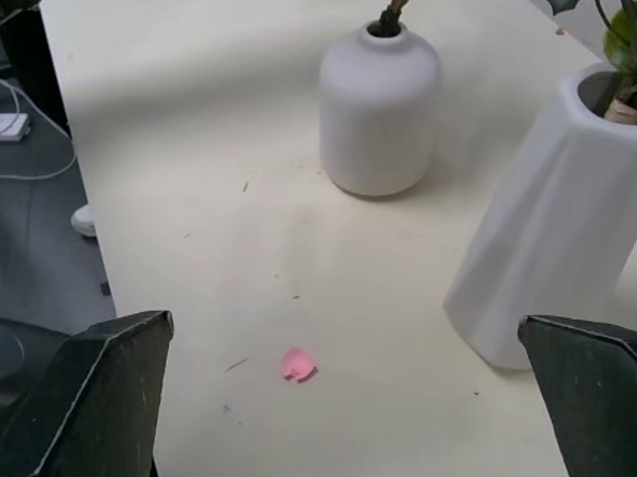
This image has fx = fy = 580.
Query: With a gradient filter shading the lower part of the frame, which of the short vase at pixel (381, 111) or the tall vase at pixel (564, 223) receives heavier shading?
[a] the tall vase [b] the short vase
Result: a
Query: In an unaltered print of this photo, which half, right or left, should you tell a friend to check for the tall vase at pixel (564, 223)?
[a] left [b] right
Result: b
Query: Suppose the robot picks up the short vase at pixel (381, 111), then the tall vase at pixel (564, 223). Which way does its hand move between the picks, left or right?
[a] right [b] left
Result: a
